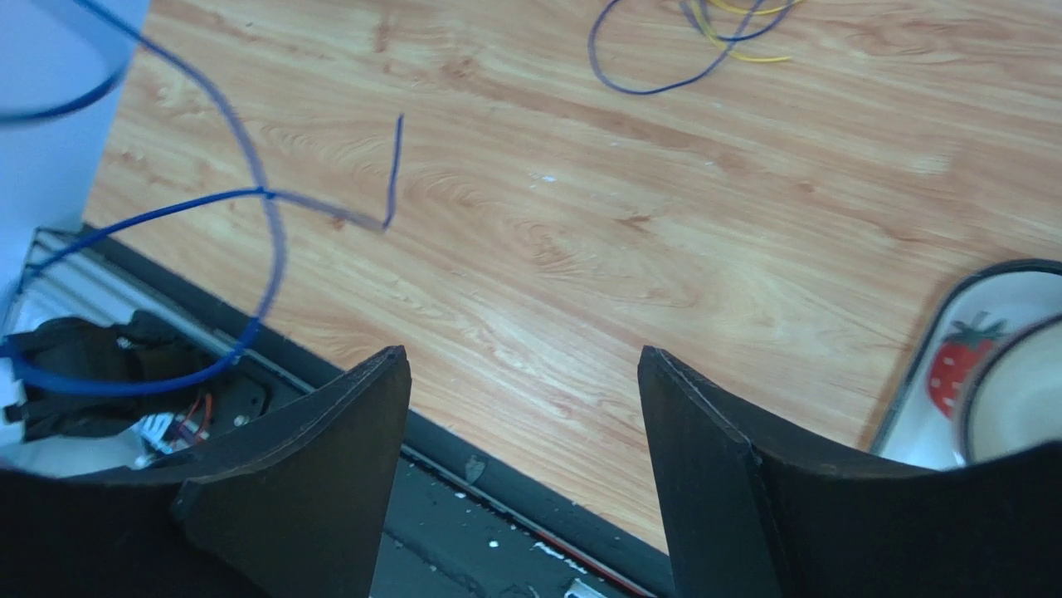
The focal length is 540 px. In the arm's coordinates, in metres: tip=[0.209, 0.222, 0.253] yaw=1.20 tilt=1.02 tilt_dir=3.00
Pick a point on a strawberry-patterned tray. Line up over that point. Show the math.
Strawberry-patterned tray: pixel (1008, 296)
Going straight down, the gripper lands at: (649, 351)
Gap right in the image ≈ 0.200 m
Gap up in the image ≈ 0.029 m
Image right, in the arm's axes = (cos(yaw), sin(yaw)) = (cos(1.20), sin(1.20)) = (0.362, 0.932)
Image up, in the arm's axes = (-sin(yaw), cos(yaw)) = (-0.932, 0.362)
Move = gap right * image right + gap up * image up = 0.200 * (0.362, 0.932) + 0.029 * (-0.932, 0.362) = (0.045, 0.197) m
Target = tip + move = (0.209, 0.222) + (0.045, 0.197) = (0.254, 0.419) m
Length of the move = sqrt(0.045^2 + 0.197^2) = 0.202 m
Already lined up (within 0.02 m)? 0.202 >= 0.02, so no
